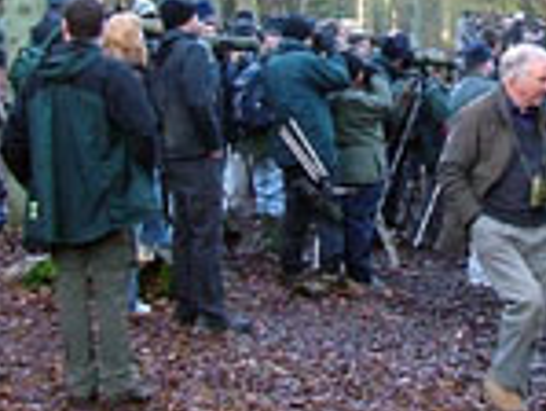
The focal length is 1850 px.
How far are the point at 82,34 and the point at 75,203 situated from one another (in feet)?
2.08

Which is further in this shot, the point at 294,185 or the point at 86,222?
the point at 294,185

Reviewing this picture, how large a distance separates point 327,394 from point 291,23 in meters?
3.80

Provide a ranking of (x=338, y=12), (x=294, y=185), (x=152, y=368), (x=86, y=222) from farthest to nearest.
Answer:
(x=338, y=12) → (x=294, y=185) → (x=152, y=368) → (x=86, y=222)

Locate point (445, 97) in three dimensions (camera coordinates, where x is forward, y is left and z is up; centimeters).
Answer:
(1343, -125, 79)

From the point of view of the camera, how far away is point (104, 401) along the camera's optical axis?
279 inches

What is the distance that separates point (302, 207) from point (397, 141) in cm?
289

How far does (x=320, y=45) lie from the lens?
38.4ft

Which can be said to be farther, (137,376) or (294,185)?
(294,185)

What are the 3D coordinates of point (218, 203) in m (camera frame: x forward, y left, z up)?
(9.29, 0.27, 0.01)

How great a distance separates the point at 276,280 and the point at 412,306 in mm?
824

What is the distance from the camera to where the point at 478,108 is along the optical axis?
289 inches

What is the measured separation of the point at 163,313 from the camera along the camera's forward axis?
9592 millimetres

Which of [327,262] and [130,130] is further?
[327,262]

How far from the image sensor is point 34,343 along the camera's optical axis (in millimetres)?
8552

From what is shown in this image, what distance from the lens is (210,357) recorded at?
8584mm

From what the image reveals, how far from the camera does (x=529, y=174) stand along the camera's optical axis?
7.22 metres

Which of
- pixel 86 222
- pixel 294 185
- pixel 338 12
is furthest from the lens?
pixel 338 12

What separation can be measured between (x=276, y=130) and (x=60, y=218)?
4.18 m

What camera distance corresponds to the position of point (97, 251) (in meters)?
6.90

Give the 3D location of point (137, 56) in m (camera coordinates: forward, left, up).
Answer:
(7.96, 0.56, 0.63)

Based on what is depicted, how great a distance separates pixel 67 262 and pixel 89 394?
53 centimetres

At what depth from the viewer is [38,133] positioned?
6.85 meters
